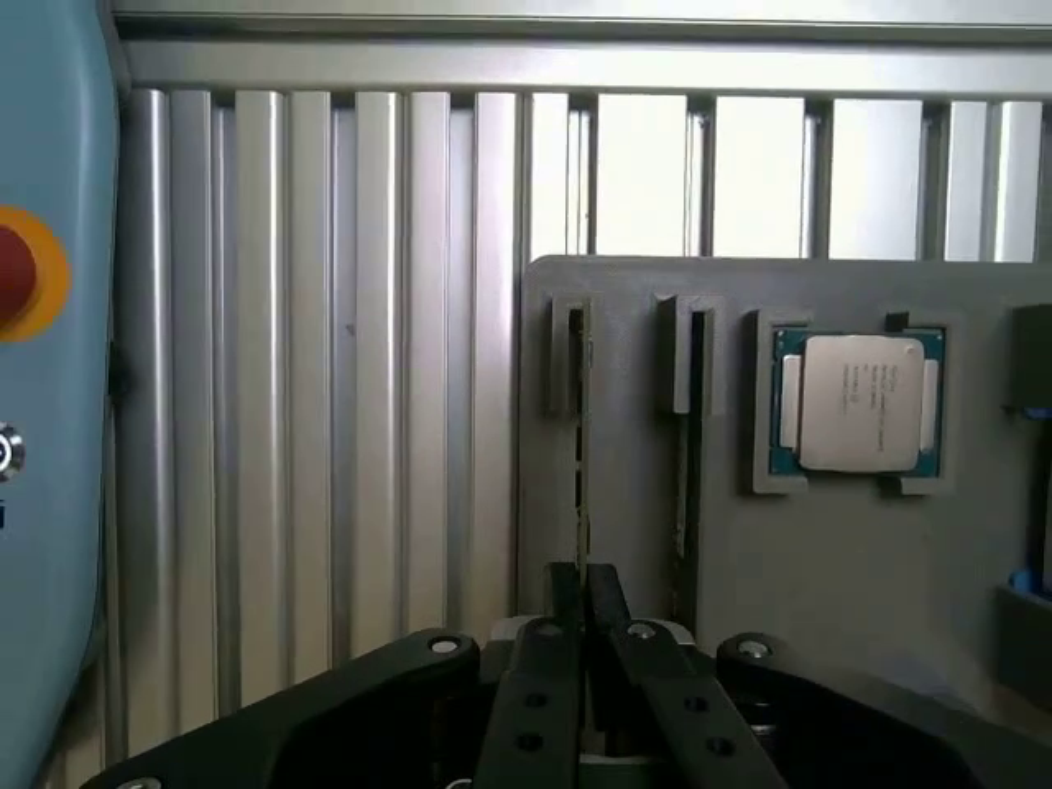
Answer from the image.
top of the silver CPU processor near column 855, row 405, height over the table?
2.2 cm
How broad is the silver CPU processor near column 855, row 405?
4.4 cm
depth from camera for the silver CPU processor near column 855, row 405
19.8 cm
